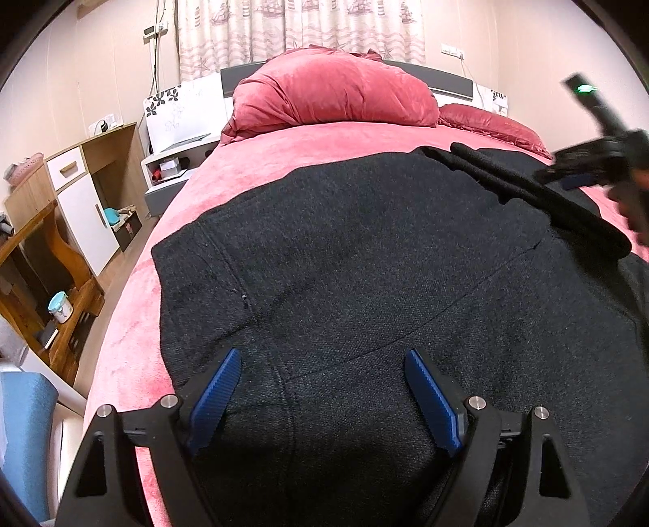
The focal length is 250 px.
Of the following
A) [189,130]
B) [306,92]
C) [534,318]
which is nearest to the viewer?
[534,318]

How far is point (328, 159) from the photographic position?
1.229 ft

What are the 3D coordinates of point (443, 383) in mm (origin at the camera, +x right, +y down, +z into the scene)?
(43, 36, 77)

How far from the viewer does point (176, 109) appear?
1082 millimetres

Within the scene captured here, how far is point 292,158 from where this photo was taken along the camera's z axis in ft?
1.296

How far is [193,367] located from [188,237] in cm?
10.5

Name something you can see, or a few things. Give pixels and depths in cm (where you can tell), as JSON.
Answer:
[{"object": "wood-and-white cabinet", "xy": [89, 191]}, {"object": "pink bed", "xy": [284, 154], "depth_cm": 42.8}, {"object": "rolled red duvet", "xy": [337, 93], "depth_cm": 67.9}, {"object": "large black knit garment", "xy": [365, 264], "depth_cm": 14.7}, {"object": "blue chair", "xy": [24, 438]}, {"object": "red pillow", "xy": [495, 122], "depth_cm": 86.2}]

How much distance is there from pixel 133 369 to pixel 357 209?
19.7 centimetres

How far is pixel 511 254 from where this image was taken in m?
0.147

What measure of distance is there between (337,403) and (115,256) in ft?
4.959

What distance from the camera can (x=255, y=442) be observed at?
0.081 meters

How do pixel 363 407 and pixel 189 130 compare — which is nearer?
pixel 363 407

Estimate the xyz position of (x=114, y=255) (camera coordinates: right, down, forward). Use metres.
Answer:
(-1.157, -0.152, 1.030)

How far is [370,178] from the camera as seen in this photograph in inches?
7.90

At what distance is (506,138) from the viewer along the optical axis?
845 mm

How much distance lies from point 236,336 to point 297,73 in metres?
0.901

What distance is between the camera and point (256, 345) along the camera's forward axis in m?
0.114

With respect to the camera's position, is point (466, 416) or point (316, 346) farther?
point (316, 346)
